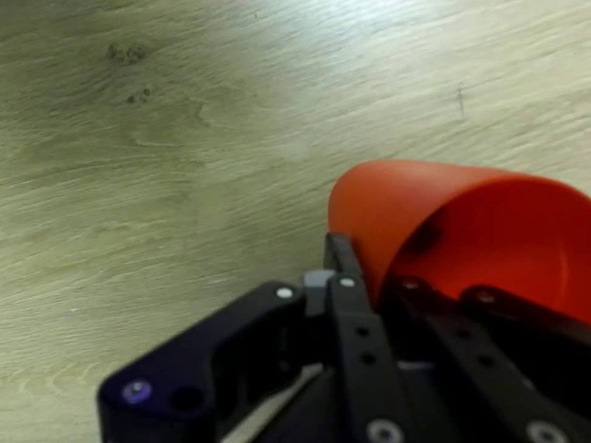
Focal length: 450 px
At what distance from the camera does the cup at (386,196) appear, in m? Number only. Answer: 0.16
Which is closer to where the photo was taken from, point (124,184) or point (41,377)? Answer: point (124,184)
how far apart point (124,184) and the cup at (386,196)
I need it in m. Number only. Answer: 0.21
